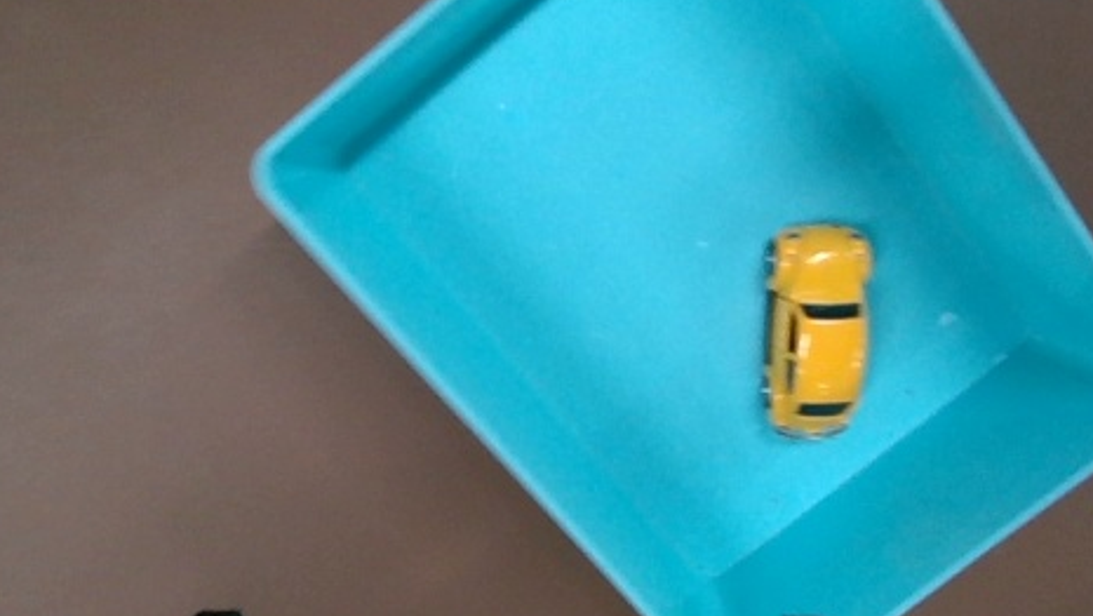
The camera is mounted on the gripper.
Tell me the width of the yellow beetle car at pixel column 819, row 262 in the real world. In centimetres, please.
Approximately 4.6 cm
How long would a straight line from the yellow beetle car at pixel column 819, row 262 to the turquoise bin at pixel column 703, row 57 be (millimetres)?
Approximately 114 mm
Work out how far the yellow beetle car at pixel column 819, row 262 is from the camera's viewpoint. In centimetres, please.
Approximately 44.1 cm
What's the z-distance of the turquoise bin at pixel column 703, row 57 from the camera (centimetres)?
Approximately 44.0 cm
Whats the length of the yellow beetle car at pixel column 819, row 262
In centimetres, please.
Approximately 10.8 cm
